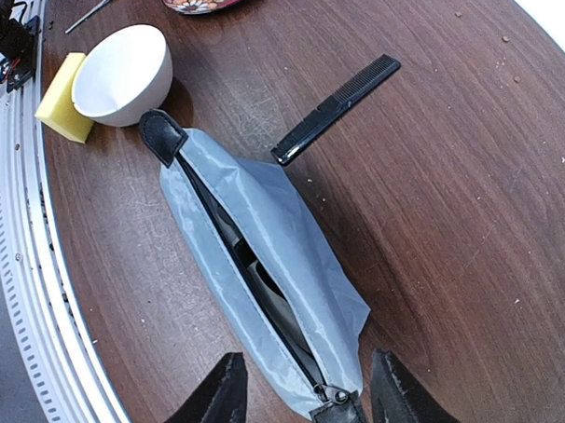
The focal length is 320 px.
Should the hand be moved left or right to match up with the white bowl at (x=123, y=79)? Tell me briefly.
From what I can see, left.
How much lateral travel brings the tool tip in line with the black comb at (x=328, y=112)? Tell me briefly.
Best guess: 0.022 metres to the right.
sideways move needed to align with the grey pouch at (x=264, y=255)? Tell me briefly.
Just about 0.024 metres to the left.
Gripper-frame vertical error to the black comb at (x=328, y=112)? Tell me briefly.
A correction of 0.043 metres up.
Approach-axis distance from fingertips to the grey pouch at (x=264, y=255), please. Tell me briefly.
Approx. 0.086 metres.
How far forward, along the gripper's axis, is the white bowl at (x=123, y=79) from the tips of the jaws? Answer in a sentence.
That'd be 0.273 metres.
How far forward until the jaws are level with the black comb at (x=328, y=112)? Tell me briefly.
Around 0.245 metres forward.
